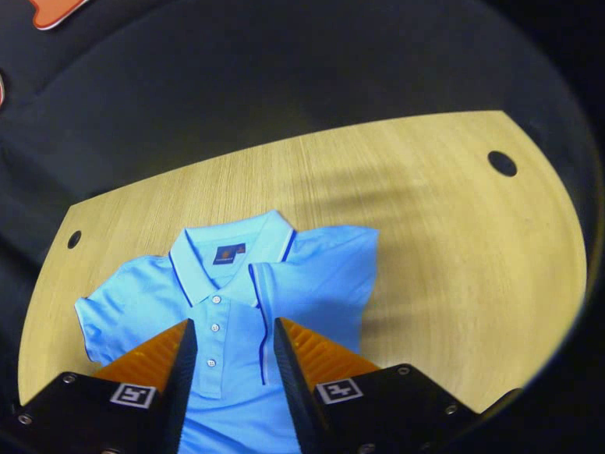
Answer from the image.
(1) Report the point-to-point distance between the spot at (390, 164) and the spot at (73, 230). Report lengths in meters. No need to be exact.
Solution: 0.65 metres
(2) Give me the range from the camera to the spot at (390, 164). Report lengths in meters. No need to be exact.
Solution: 0.32 metres
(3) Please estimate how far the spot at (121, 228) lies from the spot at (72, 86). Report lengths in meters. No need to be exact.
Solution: 0.30 metres
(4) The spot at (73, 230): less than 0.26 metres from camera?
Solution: No
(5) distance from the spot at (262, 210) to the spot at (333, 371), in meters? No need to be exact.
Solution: 0.26 metres
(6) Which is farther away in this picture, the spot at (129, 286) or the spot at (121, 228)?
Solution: The spot at (121, 228)
